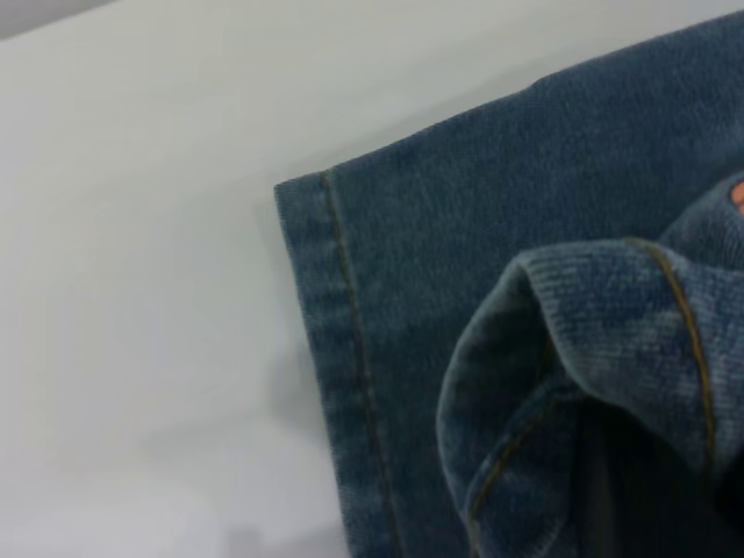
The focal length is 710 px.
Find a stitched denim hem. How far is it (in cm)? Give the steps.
Location: (310, 226)
Opposite edges: (318, 374), (366, 364)
Span in pixels = sqrt((366 - 318)^2 + (374 - 364)^2) = 49 px
Physical span ≈ 1.5 cm
Distance = focal length * physical span / span in pixels = 710 * 1.5 / 49 = 21.7 cm
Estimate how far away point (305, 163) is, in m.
0.232
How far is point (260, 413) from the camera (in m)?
0.214
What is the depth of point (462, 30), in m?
0.243
